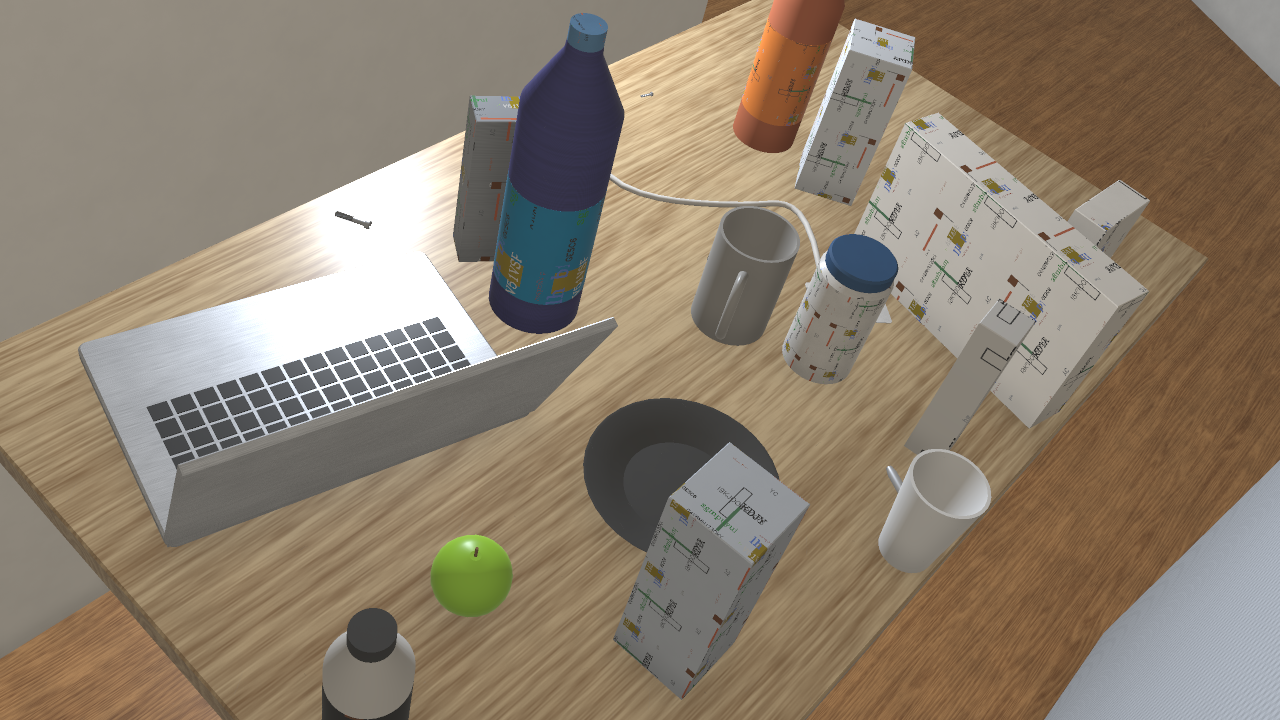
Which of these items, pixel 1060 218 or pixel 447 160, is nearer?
pixel 1060 218

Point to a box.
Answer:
[707,567]

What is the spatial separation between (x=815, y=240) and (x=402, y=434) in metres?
0.577

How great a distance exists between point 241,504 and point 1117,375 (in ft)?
6.086

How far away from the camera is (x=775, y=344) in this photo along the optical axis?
1158 millimetres

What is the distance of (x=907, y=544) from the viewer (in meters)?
0.973

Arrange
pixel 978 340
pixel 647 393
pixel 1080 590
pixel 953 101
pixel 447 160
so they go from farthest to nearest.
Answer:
1. pixel 1080 590
2. pixel 953 101
3. pixel 447 160
4. pixel 647 393
5. pixel 978 340

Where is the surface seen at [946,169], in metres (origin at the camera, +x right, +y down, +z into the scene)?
(0.300, -0.186, 1.130)

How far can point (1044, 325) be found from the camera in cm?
109.6

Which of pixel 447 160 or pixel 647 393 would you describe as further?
pixel 447 160

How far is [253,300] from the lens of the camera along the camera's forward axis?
1.038 meters

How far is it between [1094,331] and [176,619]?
0.810 metres

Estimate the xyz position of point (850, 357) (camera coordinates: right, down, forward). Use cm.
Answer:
(20.1, -0.2, 110.5)

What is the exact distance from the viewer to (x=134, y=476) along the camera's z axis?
902 mm

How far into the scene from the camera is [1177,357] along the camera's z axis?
231.6 cm

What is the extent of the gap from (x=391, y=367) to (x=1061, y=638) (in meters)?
1.247

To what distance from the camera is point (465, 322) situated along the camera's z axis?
1.074 m

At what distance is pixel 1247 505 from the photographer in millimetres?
1453
